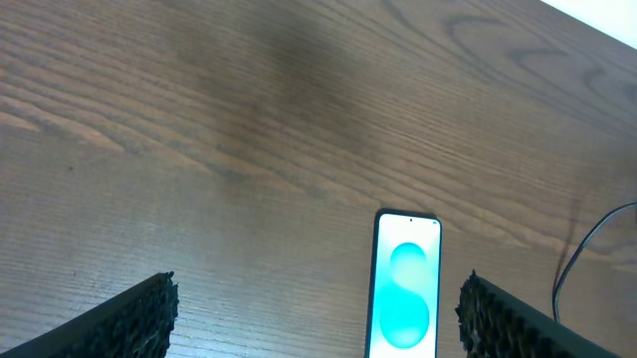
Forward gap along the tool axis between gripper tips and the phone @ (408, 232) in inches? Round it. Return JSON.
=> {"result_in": 8}
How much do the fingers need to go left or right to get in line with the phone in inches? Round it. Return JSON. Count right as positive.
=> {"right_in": 4}
